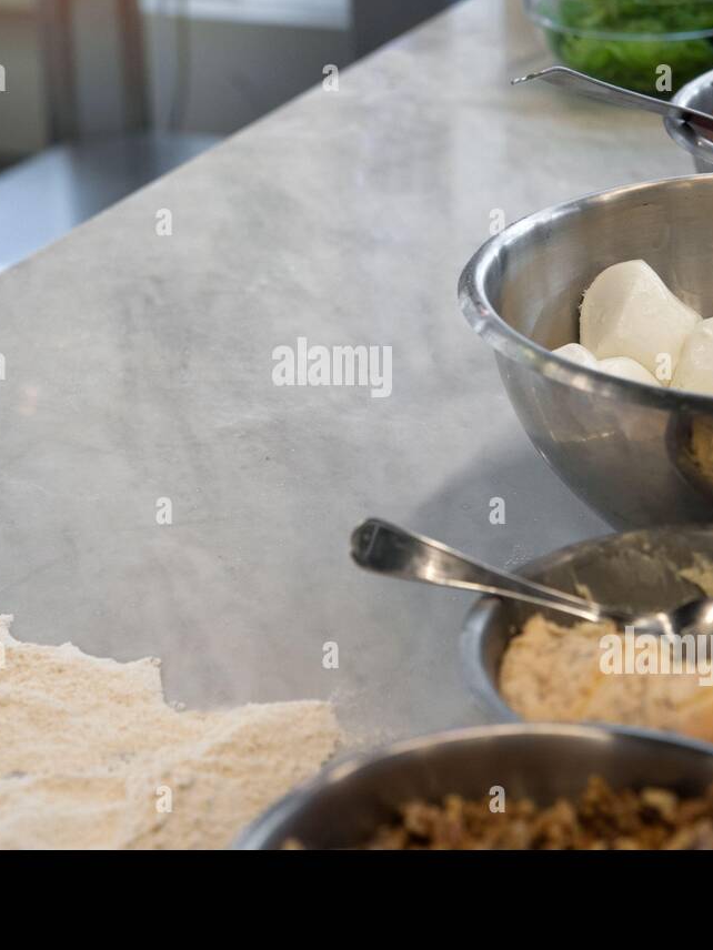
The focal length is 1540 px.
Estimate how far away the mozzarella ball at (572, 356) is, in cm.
98.1
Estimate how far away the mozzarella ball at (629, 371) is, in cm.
101.4
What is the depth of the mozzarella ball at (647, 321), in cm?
105.8
